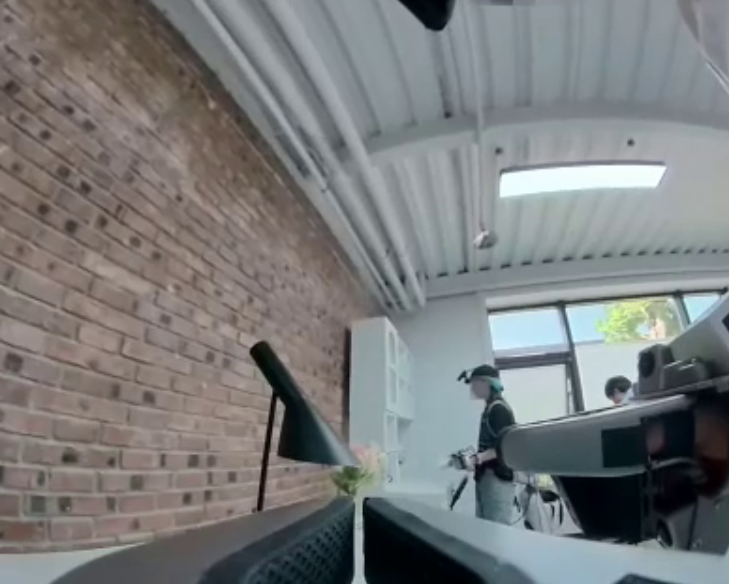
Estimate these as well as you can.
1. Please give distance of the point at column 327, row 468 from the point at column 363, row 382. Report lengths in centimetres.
Approximately 60.2cm.
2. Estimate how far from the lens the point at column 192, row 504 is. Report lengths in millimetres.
626mm, roughly.
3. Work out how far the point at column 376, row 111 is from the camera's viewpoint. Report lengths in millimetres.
1752mm, roughly.
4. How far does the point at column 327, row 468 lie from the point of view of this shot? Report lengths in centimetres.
The camera is 141.2cm from the point at column 327, row 468.
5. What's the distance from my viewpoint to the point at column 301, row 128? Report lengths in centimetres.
I'd say 151.9cm.
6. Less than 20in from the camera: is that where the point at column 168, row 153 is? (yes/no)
no
